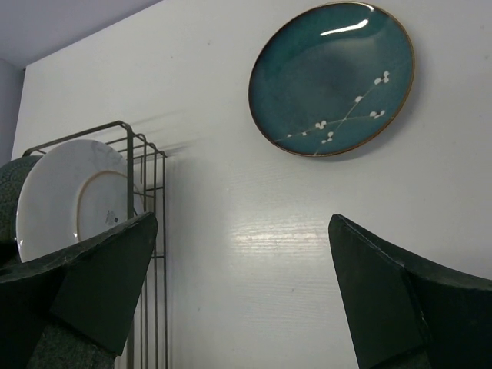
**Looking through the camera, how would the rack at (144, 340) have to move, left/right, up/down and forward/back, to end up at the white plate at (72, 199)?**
3.6 centimetres to the left / 22.2 centimetres up / 12.2 centimetres back

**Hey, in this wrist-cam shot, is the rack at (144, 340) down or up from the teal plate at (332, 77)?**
down

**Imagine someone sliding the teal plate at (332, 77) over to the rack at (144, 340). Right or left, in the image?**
left

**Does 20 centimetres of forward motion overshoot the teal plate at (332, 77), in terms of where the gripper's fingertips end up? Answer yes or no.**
no

